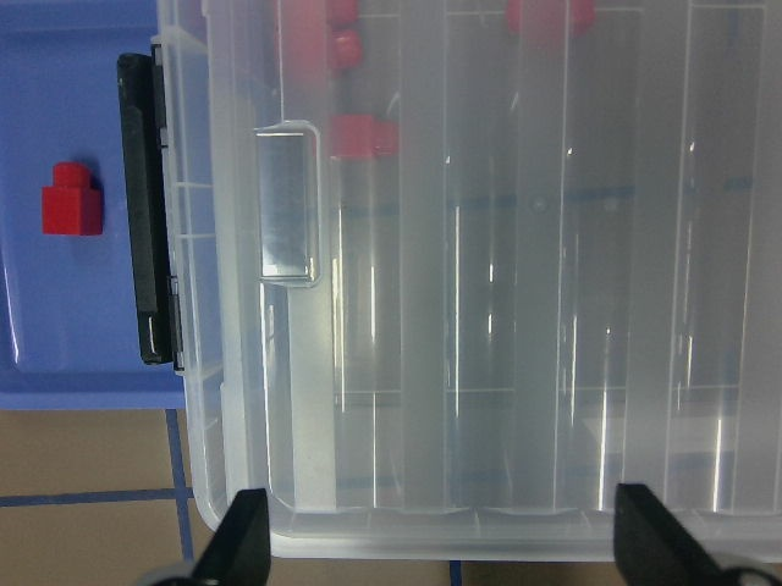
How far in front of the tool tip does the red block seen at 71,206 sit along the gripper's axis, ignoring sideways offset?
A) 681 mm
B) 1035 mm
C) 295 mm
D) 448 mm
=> C)
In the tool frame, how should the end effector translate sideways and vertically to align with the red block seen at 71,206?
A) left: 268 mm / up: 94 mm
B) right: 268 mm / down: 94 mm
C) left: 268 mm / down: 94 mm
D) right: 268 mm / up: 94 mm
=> A)
